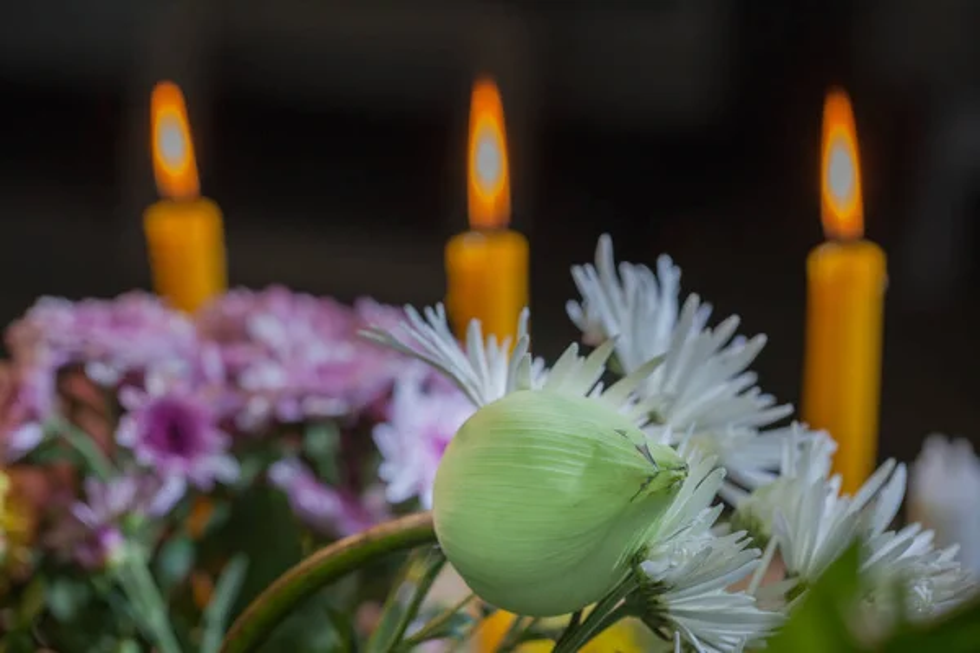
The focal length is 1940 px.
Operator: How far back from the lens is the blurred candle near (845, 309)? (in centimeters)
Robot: I'd estimate 38.9 cm.
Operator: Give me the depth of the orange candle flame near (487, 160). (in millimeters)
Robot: Looks like 442 mm.
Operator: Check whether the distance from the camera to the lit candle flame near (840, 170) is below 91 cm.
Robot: yes
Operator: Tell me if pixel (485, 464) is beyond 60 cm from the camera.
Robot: no
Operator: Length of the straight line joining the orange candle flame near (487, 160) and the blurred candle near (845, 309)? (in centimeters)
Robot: Looks like 9.6 cm.
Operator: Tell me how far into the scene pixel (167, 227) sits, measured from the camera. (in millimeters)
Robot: About 428 mm from the camera.
